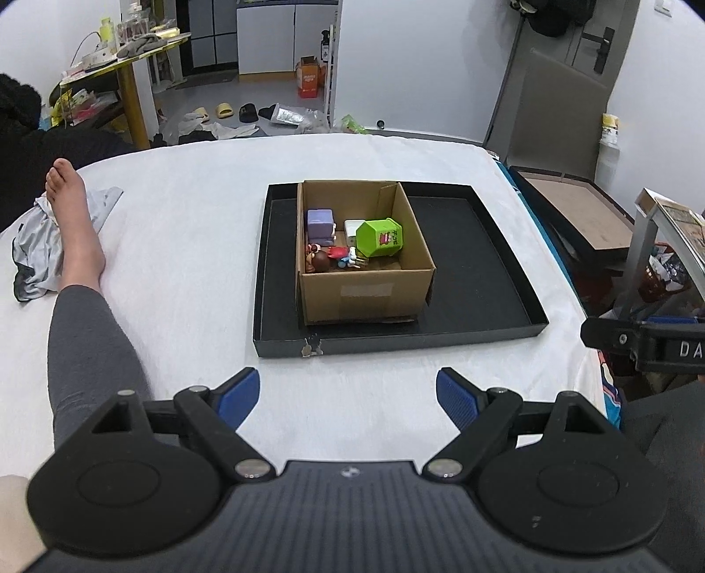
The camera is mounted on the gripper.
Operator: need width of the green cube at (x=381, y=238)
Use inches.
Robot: ~2.7 in.
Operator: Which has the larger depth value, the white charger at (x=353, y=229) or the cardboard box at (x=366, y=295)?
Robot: The white charger.
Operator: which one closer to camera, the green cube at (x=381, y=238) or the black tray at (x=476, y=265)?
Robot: The green cube.
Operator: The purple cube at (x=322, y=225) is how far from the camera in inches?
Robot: ~18.7 in.
